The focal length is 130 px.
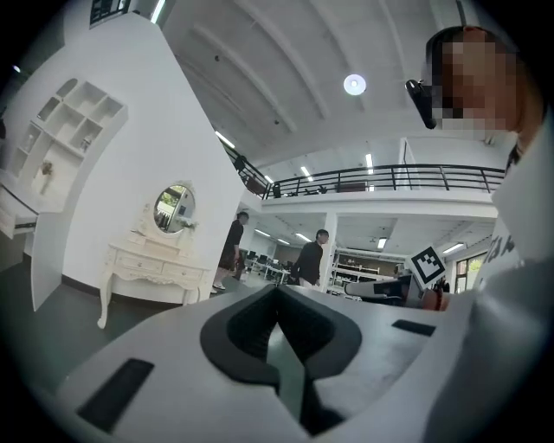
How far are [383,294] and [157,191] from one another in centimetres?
182.3

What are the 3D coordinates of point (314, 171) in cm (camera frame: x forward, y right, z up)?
(702.4, 211.4, 290.1)

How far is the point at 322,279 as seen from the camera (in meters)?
2.49

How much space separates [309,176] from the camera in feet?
13.54

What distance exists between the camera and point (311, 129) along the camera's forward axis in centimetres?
476.2

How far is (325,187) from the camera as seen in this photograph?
12.804 feet

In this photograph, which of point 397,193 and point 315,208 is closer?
point 397,193

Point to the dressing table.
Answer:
[154, 264]

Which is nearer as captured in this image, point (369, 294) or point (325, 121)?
point (369, 294)

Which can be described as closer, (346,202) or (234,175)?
(234,175)

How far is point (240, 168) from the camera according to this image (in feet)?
13.51

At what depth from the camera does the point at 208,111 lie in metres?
4.57

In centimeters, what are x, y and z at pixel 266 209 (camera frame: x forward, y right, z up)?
(439.5, -37.9, 43.6)

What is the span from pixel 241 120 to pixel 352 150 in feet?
17.21

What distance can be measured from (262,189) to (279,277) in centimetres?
427.4

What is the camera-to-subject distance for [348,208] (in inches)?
108.36

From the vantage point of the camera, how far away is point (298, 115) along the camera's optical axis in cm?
445.6

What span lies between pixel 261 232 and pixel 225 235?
4.37m
